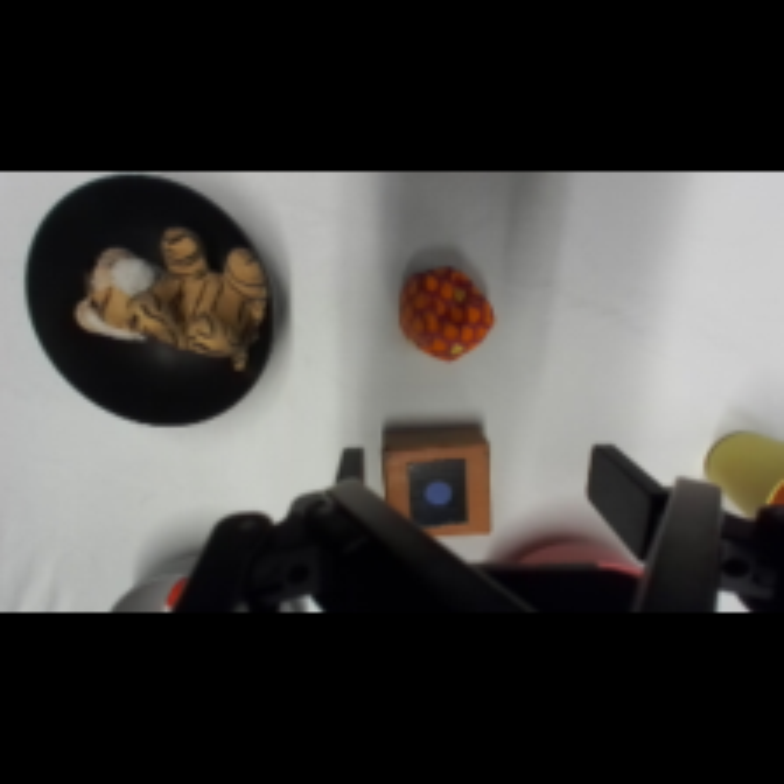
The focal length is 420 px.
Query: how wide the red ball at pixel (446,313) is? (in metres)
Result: Roughly 0.068 m.
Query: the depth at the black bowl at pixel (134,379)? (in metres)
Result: Roughly 0.347 m.
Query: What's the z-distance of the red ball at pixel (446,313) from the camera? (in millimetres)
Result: Roughly 312 mm.
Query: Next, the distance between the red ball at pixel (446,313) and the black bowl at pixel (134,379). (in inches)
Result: Roughly 10.2 in.
